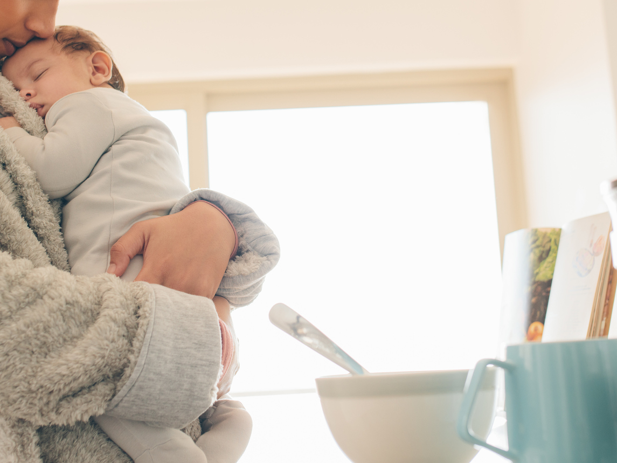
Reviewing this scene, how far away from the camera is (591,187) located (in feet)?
9.21

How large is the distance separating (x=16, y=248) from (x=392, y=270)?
114 inches

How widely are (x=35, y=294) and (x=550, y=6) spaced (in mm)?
2983

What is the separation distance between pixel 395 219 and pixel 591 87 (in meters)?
1.11

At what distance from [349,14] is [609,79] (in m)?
1.30

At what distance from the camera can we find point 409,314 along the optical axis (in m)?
3.48

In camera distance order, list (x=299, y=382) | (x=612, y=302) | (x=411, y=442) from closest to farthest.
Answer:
(x=411, y=442) < (x=612, y=302) < (x=299, y=382)

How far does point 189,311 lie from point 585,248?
51 cm

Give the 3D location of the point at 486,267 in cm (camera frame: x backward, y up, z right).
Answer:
(-353, -16, 83)

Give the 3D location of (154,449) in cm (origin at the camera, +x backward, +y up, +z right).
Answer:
(-66, -19, -13)

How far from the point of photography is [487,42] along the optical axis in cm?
349

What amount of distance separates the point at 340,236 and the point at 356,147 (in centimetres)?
43

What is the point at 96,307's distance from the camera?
0.60 metres

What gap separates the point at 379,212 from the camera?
3541 millimetres

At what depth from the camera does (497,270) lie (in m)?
3.51

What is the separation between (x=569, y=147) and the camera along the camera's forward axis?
3.02 metres

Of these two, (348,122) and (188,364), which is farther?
(348,122)

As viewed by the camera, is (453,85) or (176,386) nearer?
(176,386)

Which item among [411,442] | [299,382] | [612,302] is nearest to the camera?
[411,442]

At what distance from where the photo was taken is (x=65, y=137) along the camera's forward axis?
803 millimetres

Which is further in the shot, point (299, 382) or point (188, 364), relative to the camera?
point (299, 382)

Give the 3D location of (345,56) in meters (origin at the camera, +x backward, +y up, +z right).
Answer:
(-3.45, 0.81, 0.17)

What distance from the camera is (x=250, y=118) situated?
3532 mm
